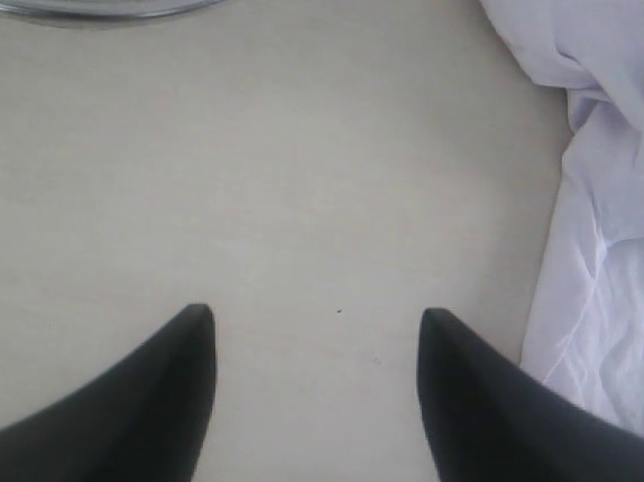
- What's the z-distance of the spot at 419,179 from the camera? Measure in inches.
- The depth is 10.2in.
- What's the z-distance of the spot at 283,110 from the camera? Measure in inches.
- The depth is 9.6in.
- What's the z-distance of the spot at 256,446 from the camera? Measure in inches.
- The depth is 8.1in.
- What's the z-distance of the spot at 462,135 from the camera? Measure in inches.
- The depth is 10.9in.
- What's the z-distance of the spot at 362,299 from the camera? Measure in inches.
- The depth is 9.3in.
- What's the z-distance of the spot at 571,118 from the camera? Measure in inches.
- The depth is 11.8in.
